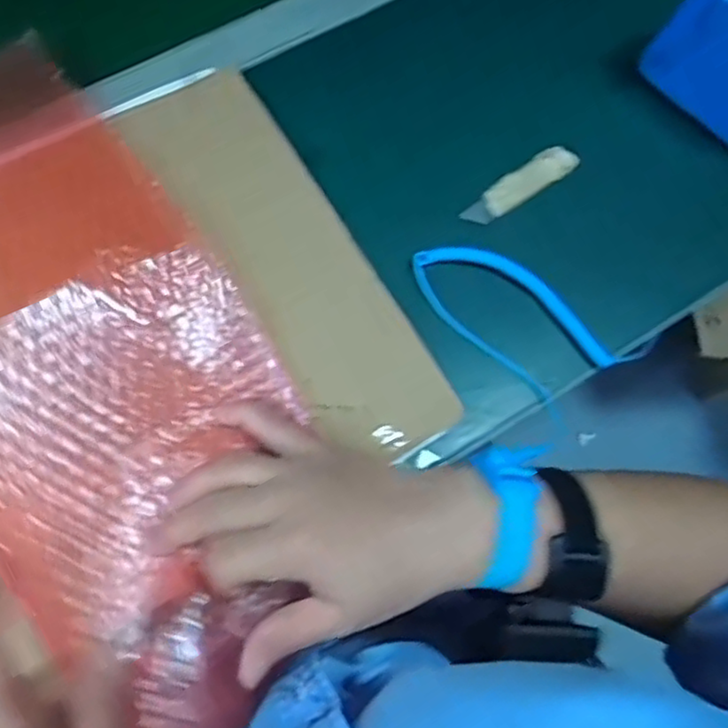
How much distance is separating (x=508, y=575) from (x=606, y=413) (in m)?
1.098

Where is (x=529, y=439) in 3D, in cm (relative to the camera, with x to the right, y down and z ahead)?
(32.0, 15.1, 141.9)

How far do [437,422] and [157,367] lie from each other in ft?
0.559

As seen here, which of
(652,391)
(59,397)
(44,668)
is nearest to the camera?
(44,668)

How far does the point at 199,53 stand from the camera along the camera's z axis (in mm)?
483

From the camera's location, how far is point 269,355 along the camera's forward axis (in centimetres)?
39.1

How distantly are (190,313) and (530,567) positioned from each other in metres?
0.224

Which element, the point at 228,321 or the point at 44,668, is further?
the point at 228,321

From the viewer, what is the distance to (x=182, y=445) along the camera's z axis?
0.372 m

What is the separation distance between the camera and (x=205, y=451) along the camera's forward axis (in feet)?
1.219

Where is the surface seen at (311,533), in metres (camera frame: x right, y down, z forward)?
(-0.027, 0.082, 0.330)

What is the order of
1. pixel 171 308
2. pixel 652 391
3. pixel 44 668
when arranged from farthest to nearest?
pixel 652 391 > pixel 171 308 > pixel 44 668

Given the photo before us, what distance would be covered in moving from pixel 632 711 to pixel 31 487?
27.7 cm

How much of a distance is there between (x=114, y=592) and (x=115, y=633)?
1.9 cm

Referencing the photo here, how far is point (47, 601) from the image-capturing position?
1.031 ft

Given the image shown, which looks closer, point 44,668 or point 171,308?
point 44,668

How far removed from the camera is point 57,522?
33.1 cm

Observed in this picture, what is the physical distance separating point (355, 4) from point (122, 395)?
35.0cm

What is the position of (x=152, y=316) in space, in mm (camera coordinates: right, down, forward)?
(-120, -27, 372)

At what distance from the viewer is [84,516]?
1.115 feet

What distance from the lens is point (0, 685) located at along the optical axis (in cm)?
28.5

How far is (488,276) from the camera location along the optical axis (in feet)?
1.447
